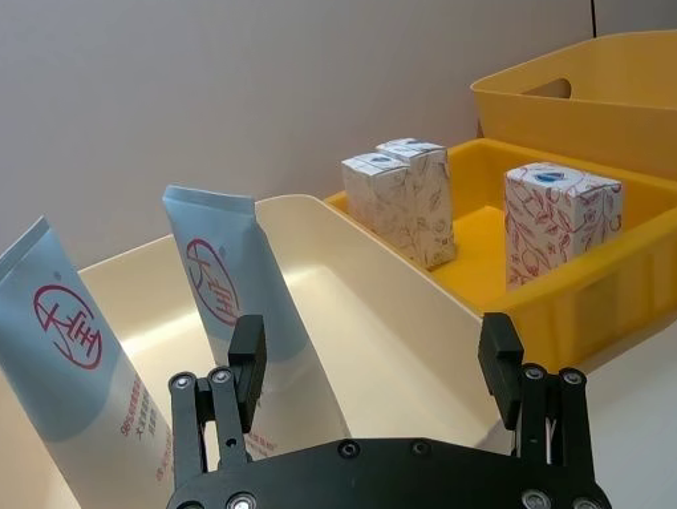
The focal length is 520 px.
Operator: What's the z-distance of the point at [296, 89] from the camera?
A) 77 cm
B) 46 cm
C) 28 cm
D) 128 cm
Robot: B) 46 cm
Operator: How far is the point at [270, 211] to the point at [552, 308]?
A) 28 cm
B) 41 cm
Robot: A) 28 cm
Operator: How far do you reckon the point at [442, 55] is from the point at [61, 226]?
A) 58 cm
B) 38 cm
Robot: B) 38 cm
